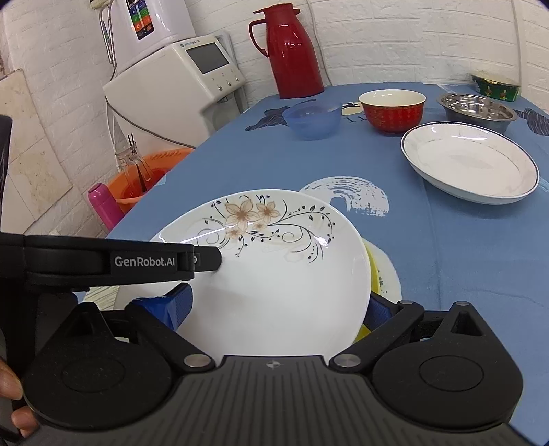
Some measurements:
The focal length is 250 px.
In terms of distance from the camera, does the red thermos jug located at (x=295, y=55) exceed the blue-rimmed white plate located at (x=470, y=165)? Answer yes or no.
Yes.
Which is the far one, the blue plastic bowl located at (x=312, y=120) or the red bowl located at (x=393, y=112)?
The blue plastic bowl.
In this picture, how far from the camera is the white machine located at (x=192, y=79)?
60.9 centimetres.
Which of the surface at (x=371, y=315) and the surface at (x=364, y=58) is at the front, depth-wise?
The surface at (x=371, y=315).
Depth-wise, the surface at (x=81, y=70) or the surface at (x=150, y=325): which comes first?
The surface at (x=150, y=325).
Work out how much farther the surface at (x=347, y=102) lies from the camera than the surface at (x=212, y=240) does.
34.1 centimetres.
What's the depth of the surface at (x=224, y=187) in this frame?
34.8 centimetres.
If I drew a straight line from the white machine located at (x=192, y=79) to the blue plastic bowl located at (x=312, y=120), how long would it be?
45.0 centimetres.
